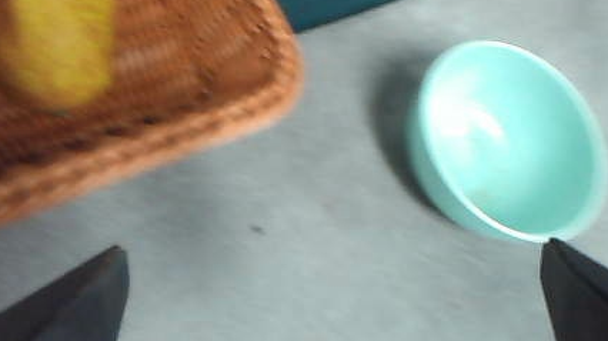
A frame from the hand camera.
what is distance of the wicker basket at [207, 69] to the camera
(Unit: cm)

35.4cm

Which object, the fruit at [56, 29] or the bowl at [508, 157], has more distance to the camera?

The bowl

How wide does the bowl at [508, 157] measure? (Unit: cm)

12.2cm

